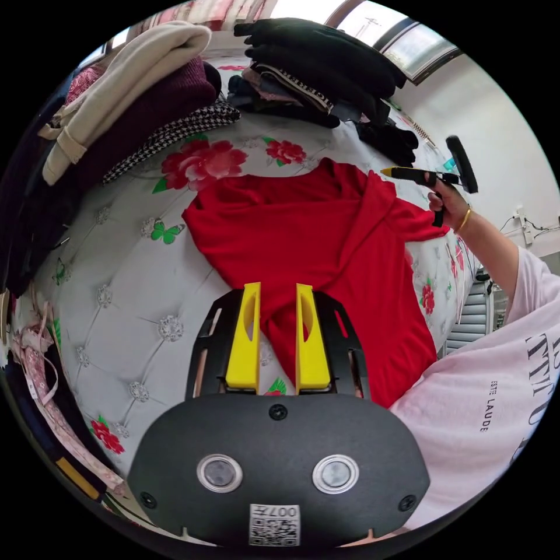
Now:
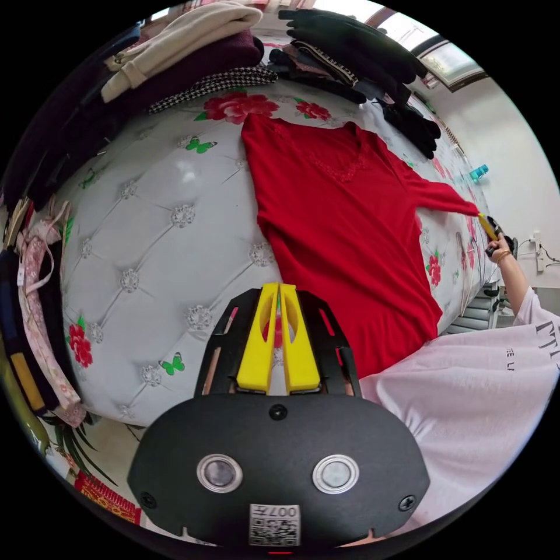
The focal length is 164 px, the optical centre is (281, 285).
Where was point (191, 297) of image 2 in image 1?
hidden
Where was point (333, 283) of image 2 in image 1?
hidden
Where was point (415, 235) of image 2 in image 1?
[406, 276]
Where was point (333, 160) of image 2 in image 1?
[315, 220]
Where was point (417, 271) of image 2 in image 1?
[411, 308]
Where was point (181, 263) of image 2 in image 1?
[184, 375]
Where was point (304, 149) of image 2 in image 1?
[282, 214]
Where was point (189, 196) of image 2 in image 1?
[170, 304]
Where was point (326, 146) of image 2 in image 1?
[306, 202]
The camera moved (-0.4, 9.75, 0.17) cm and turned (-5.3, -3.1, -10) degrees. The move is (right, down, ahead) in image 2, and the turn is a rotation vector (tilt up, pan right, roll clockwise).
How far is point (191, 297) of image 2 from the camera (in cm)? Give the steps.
Match in image 1: hidden, so can't triangulate
Depth by eye: about 17.6 cm
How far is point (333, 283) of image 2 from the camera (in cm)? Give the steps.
Match in image 1: hidden, so can't triangulate
Depth by eye: about 21.1 cm
